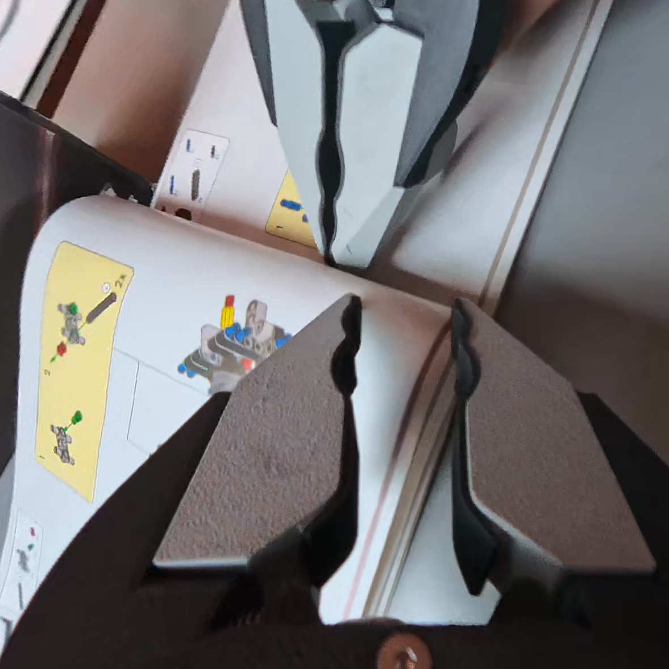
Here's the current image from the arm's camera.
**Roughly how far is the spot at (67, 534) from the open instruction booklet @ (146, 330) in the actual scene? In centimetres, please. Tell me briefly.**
The 3D distance between the spot at (67, 534) and the open instruction booklet @ (146, 330) comes to 11.2 cm.

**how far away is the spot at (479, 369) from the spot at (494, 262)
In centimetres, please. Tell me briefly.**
The 3D distance between the spot at (494, 262) and the spot at (479, 369) comes to 9.5 cm.

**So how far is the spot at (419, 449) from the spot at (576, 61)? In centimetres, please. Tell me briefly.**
The distance of the spot at (419, 449) from the spot at (576, 61) is about 16.8 cm.

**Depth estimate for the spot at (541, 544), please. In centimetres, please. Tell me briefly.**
Relative to the camera, the spot at (541, 544) sits at a depth of 6.0 cm.

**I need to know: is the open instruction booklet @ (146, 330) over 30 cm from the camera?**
No.

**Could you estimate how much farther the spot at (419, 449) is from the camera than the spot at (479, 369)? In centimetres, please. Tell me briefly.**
The range offset of the spot at (419, 449) beyond the spot at (479, 369) is 5.4 cm.

